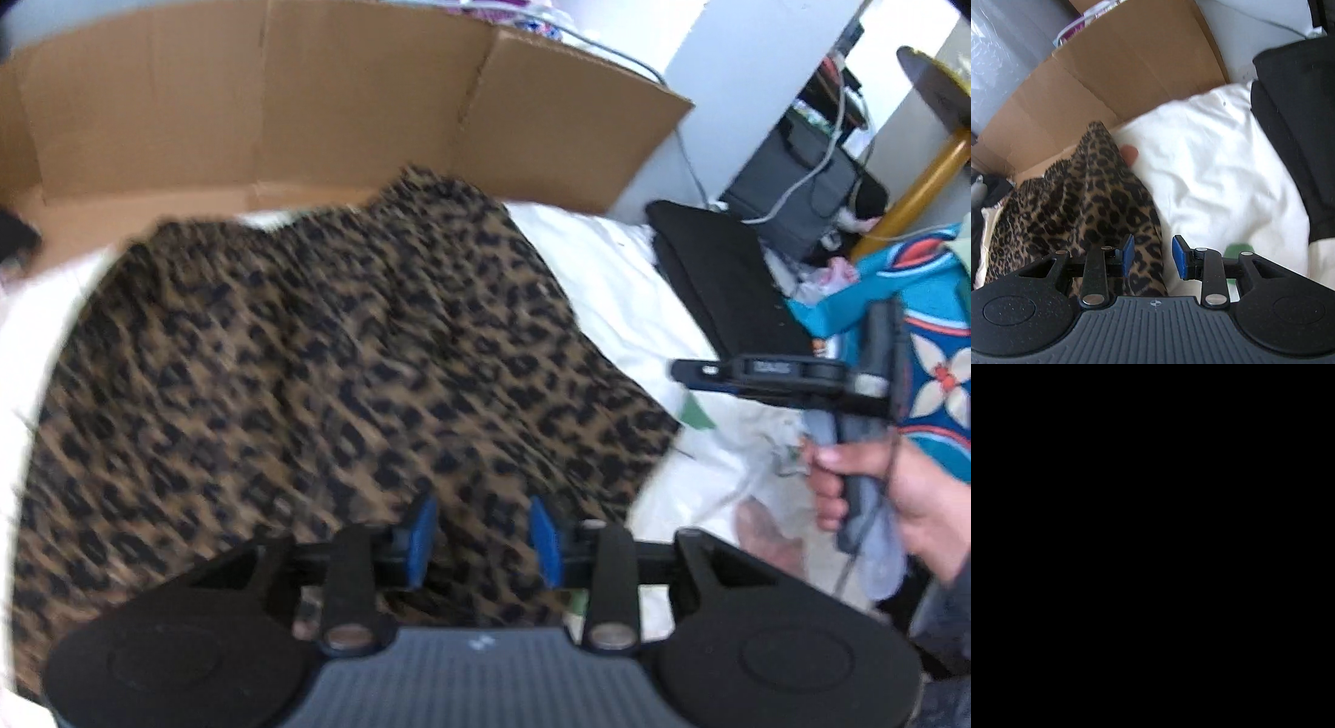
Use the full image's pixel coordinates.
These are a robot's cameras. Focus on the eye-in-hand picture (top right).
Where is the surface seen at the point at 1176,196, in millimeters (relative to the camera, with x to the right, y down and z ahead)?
(28, 17, 243)

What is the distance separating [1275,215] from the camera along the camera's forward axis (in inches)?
6.57

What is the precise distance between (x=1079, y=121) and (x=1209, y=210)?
0.36m

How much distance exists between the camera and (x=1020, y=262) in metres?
0.30

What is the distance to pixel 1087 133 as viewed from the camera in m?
0.40

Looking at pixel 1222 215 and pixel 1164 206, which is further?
pixel 1164 206

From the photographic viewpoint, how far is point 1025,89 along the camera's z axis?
14.46 inches

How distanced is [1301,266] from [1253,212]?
0.07m

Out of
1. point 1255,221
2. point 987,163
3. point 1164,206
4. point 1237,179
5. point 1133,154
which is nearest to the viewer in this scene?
point 1255,221

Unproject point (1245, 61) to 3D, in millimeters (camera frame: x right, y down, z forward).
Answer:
(157, -207, 287)

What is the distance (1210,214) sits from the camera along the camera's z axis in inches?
8.14

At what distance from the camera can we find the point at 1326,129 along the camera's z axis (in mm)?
147

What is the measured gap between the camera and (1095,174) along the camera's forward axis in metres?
0.26

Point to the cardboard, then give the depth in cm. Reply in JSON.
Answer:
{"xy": [1114, 78], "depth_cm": 32.7}

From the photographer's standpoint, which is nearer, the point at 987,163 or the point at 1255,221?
the point at 1255,221

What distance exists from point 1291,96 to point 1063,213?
13.87 inches

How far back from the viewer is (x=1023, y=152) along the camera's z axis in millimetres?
568

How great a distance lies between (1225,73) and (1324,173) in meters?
0.25
